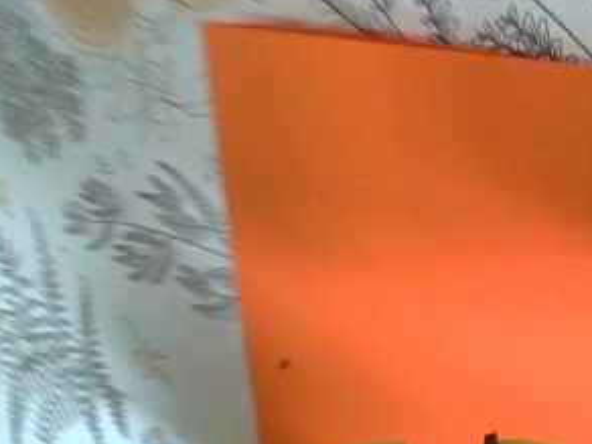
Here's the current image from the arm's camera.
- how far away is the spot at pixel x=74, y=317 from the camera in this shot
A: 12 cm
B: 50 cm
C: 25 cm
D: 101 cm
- C: 25 cm
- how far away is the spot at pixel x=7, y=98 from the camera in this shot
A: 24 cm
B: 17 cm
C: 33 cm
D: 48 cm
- A: 24 cm
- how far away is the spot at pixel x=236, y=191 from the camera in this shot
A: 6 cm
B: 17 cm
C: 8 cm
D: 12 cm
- B: 17 cm
